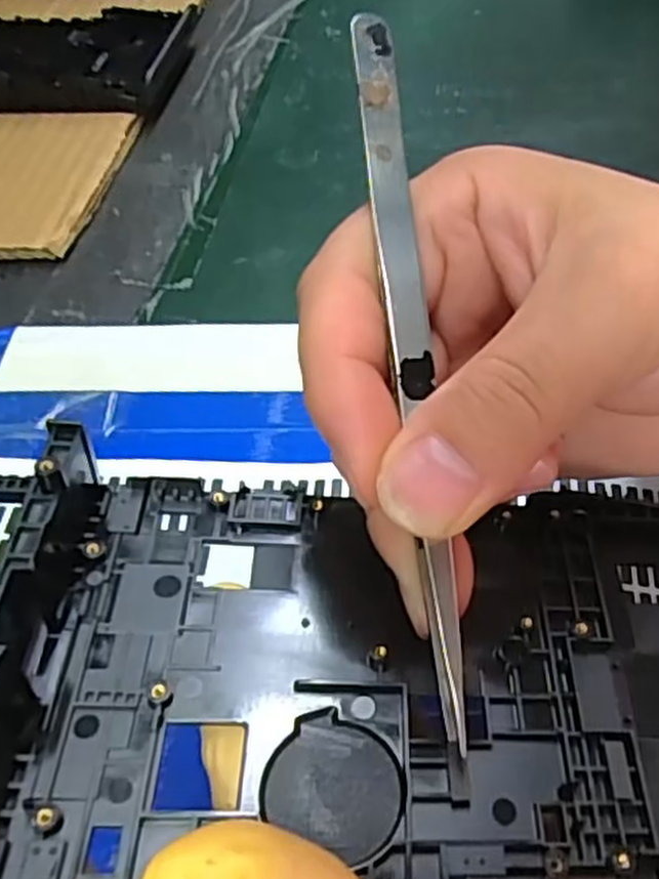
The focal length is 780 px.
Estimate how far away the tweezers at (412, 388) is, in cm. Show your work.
Edge pixels: (367, 14), (467, 795)
True size parallel to the image plane ≈ 13.9 cm
Size in pixels = √((467 − 367)² + (795 − 14)²) = 787 px
Distance = focal length × true size ÷ size in pixels = 780 × 13.9 ÷ 787 = 13.8 cm
